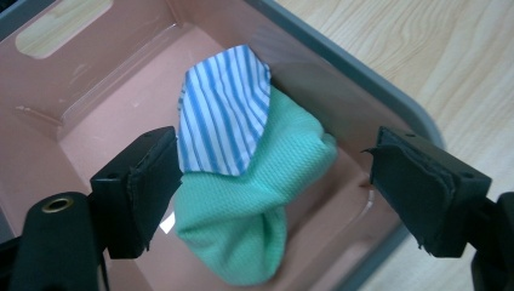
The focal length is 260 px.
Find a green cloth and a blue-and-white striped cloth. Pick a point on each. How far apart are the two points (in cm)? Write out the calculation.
Green cloth: pixel (255, 205), depth ≈ 15.2 cm
Blue-and-white striped cloth: pixel (224, 109), depth ≈ 16.7 cm
Offset in the image plane ≈ 6.0 cm
Depth offset = 16.7 - 15.2 = 1.5 cm
Straight-line distance = √(offset in the image plane² + depth offset²) = √(6.0² + 1.5²) = 6.2 cm
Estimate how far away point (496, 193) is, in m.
0.182
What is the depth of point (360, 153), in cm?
18.4
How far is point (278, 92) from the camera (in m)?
0.190
